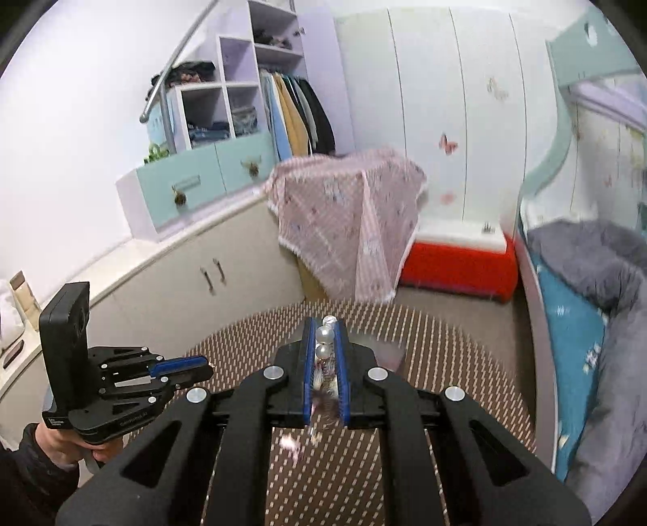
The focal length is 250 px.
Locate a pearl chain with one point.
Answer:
[324,335]

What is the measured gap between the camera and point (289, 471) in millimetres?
210

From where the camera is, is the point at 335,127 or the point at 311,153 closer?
the point at 311,153

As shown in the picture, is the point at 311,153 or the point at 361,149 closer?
the point at 311,153

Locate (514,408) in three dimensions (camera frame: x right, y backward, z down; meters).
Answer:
(0.249, -0.209, 0.186)

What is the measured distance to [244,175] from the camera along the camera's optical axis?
3.549 feet

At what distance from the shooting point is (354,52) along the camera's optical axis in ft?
3.843

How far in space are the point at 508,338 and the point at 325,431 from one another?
1271 millimetres

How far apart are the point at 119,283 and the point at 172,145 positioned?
568 mm

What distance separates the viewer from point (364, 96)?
132.7 centimetres

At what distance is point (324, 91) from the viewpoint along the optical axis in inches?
53.03

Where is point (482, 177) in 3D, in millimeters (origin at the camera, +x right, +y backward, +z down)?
(984, -1246, -534)

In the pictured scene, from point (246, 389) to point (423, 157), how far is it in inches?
64.12

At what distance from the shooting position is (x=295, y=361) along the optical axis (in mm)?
91

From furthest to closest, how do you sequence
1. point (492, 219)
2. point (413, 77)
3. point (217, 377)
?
point (492, 219) > point (413, 77) > point (217, 377)

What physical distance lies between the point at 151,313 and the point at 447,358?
2.774ft

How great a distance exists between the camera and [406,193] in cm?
125.9

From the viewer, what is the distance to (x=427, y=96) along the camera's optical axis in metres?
1.153
